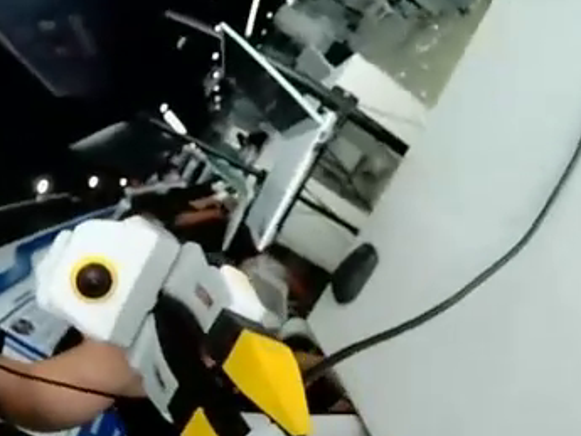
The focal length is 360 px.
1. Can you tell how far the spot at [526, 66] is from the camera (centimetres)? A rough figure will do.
Approximately 41 cm
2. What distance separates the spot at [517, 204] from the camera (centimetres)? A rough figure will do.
Approximately 32 cm
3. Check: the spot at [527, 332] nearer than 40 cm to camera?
Yes
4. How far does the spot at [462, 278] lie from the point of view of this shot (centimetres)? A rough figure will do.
Approximately 34 cm
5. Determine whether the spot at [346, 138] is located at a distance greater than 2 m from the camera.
Yes
